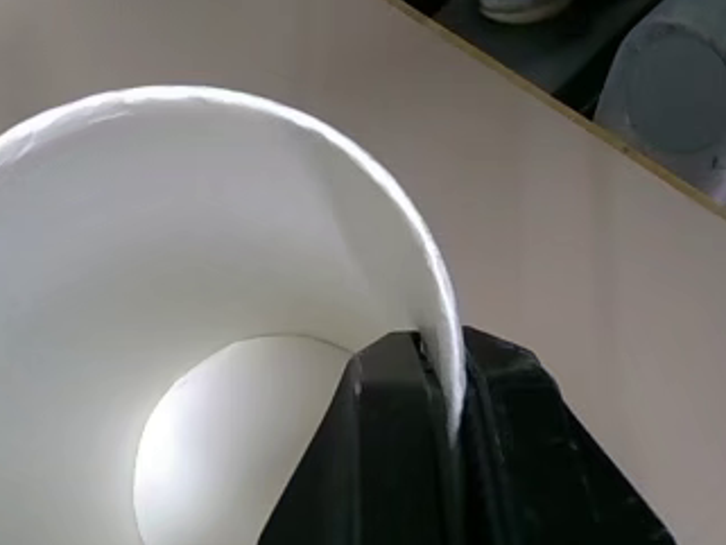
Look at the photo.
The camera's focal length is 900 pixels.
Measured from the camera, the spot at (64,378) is 11.9 centimeters away.
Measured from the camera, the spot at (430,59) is 30.4 centimeters away.
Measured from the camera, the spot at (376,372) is 7.8 centimeters away.
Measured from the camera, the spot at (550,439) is 7.0 centimeters away.
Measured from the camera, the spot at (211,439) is 14.1 centimeters away.
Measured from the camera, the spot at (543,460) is 6.8 centimeters away.
